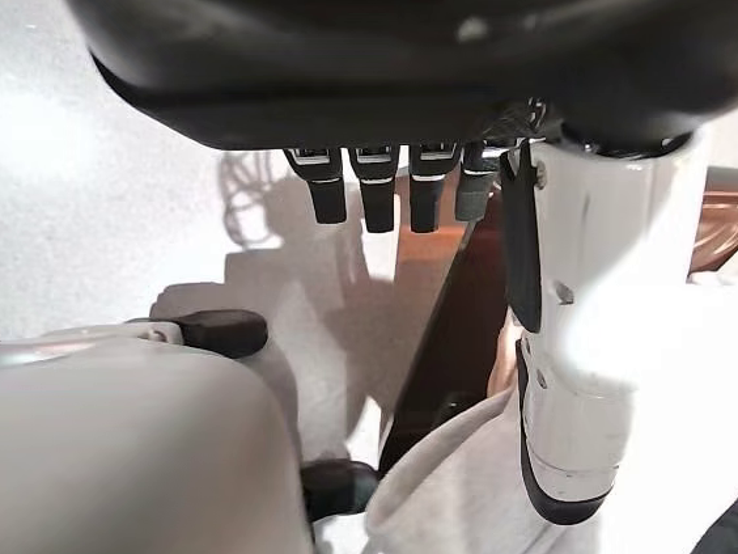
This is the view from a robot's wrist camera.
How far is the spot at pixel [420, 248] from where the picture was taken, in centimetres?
59.3 centimetres
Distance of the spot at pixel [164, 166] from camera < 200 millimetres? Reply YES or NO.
NO
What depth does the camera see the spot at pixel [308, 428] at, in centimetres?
58.6 centimetres
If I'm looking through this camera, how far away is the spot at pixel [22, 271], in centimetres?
54.0 centimetres
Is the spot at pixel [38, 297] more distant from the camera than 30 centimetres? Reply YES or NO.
YES
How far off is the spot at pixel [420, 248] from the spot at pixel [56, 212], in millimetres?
451 millimetres
